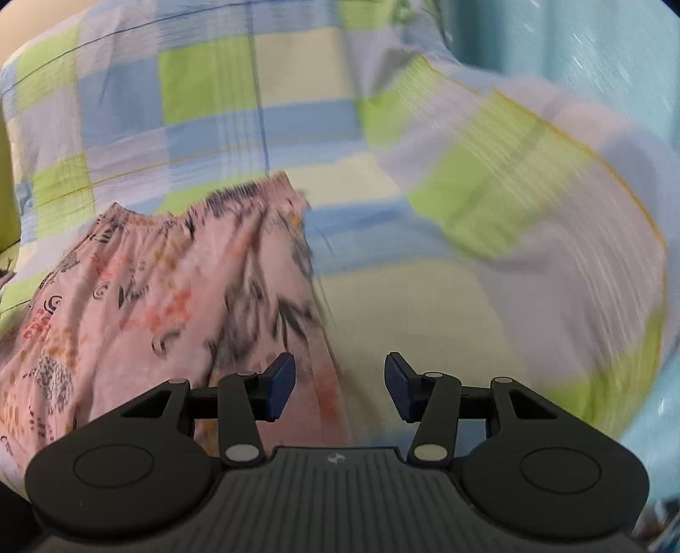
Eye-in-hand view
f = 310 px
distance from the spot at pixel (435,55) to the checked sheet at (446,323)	44.7 cm
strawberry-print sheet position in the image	not in view
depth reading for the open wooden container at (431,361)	not in this picture
